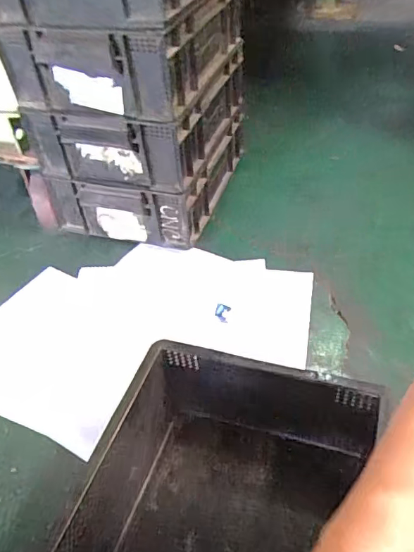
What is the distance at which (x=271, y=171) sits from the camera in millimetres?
974

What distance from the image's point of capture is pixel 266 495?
0.49 m

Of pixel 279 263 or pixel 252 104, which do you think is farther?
pixel 252 104

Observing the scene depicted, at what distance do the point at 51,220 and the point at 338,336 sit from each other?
0.52 meters

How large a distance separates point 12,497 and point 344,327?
0.45m

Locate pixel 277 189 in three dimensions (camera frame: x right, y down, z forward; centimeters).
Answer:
(14.9, -18.0, 98.0)

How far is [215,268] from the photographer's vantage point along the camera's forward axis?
756 millimetres

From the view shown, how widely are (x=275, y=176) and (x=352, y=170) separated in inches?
6.35

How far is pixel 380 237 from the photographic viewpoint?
2.634 ft

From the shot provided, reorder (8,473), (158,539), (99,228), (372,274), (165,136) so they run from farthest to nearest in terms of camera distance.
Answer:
(99,228) > (372,274) > (165,136) > (8,473) > (158,539)

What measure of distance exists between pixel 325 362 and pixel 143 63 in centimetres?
43.7

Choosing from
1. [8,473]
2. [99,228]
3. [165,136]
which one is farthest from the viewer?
[99,228]

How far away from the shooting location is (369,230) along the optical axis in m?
0.82

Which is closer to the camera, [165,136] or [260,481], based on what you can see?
[260,481]

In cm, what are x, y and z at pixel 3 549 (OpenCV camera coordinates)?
(-20.4, 27.5, 48.2)

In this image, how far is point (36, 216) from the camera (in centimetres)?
83.5

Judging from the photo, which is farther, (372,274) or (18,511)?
(372,274)

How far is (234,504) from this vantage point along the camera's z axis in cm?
49.2

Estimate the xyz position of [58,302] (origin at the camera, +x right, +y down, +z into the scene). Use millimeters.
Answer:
(-231, 41, 746)

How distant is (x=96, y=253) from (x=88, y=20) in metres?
0.36

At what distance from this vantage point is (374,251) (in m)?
0.77

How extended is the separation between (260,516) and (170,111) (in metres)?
0.49

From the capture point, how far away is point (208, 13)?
680mm
